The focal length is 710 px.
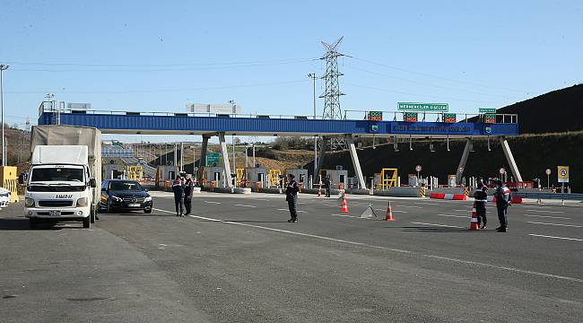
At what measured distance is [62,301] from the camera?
30.6 feet

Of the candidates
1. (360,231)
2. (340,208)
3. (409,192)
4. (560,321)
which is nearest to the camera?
(560,321)

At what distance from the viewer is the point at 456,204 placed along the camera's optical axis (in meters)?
43.1

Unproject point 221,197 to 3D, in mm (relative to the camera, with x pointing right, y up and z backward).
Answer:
(-5210, -2688, -52562)

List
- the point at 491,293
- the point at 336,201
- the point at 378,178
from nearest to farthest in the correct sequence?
1. the point at 491,293
2. the point at 336,201
3. the point at 378,178

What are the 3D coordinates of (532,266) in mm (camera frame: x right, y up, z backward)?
(4534, -1967, -13375)

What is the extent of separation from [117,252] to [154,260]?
178 centimetres

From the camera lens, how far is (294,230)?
2212 cm

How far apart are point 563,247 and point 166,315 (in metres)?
11.8

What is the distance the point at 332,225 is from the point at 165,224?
5682 millimetres

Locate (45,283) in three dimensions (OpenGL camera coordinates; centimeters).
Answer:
(-381, -188, -1098)

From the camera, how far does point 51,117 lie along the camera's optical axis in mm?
55656

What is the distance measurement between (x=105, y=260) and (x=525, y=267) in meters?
8.01

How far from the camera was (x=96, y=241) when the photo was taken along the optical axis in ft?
58.6

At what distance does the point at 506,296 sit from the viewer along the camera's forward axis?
389 inches

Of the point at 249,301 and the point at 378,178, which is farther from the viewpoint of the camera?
the point at 378,178

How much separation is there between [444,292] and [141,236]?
11.3 metres

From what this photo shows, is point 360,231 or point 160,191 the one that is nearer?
point 360,231

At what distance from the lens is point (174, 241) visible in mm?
18016

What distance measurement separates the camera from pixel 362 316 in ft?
27.5

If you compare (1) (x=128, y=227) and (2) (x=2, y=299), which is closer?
(2) (x=2, y=299)

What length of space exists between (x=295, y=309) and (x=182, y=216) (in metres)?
20.5

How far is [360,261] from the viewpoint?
46.0ft
